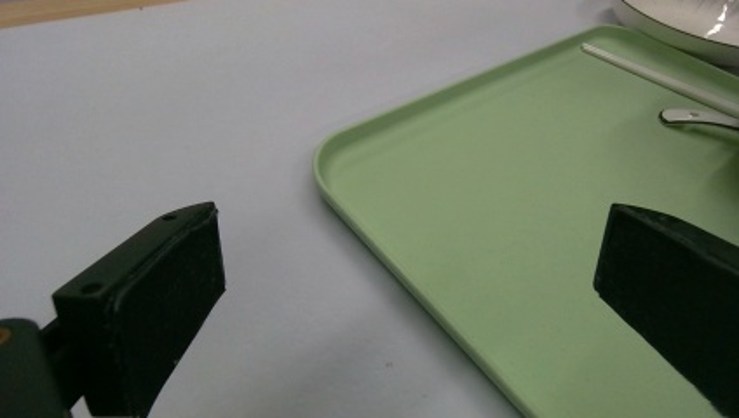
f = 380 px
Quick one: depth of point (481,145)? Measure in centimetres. 24.6 centimetres
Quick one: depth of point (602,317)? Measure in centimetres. 17.7 centimetres
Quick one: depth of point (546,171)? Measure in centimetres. 23.7 centimetres
